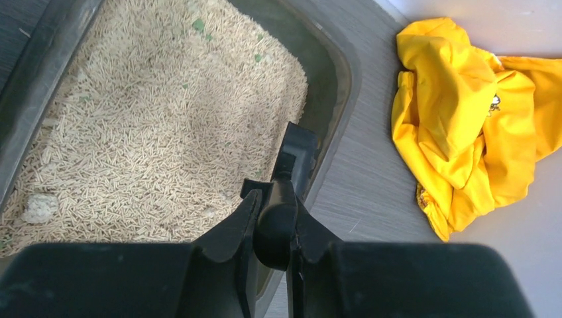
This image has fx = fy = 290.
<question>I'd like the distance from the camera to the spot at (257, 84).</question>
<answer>around 315 millimetres</answer>
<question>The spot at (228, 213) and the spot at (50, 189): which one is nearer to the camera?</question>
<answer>the spot at (50, 189)</answer>
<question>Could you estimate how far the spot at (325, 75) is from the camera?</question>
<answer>around 318 millimetres</answer>
